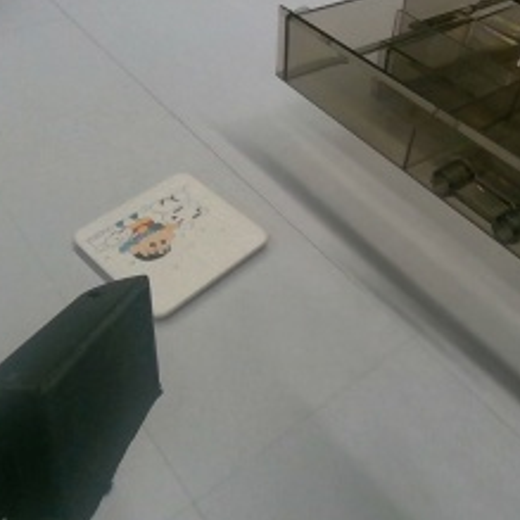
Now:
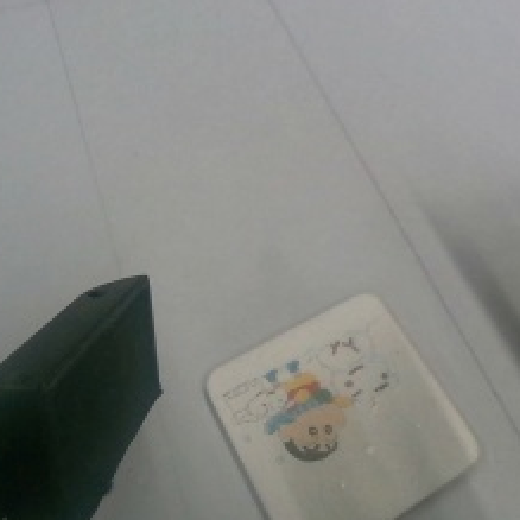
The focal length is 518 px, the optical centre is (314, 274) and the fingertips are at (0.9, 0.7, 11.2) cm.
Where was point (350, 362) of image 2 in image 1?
[173, 206]
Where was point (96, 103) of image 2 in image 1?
out of view
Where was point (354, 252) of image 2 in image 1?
[169, 154]
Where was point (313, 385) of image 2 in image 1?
[149, 222]
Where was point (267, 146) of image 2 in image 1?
[98, 113]
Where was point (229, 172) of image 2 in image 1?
[72, 131]
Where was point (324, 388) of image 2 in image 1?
[157, 222]
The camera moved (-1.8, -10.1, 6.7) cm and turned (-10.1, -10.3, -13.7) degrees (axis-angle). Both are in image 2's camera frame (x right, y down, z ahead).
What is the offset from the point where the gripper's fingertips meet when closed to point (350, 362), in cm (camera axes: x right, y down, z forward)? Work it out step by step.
In image 1: (173, 206)
Lens distortion: small
Corrected for the turn = (173, 206) rotated by (10.1, 10.3, 13.7) degrees = (296, 93)
Parallax in y = 93 − 362 = -269 px
Pixels from centre = 93 − 274 = -181 px
Depth = (focal length × move down − pixels from centre × move ahead) ÷ parallax = (518 × (-10.1) − (-181) × 6.7) ÷ (-269) = (-5231.8 − (-1212.7)) ÷ (-269) = -4019.1 ÷ (-269) = 14.9 cm
Right of the camera = (x − centre x) × depth ÷ focal length = (350 − 314) × 14.9 ÷ 518 = 1.0 cm
Down from the camera = (y − centre y) × depth ÷ focal length = (362 − 274) × 14.9 ÷ 518 = 2.5 cm
Offset = (right, down, depth) − fingertips = (1.0, 2.5, 14.9) − (0.9, 0.7, 11.2) = (0.1, 1.8, 3.7) cm
Between the fingers? no
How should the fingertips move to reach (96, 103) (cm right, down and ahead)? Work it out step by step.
In image 1: out of view, so can't triangulate
Depth ≈ 19.6 cm
Right of the camera = (x − centre x) × depth ÷ focal length = (96 − 314) × 19.6 ÷ 518 = -8.2 cm
Down from the camera = (y − centre y) × depth ÷ focal length = (103 − 274) × 19.6 ÷ 518 = -6.5 cm
Offset = (right, down, depth) − fingertips = (-8.2, -6.5, 19.6) − (0.9, 0.7, 11.2) = (-9.1, -7.2, 8.4) cm
Between the fingers? no
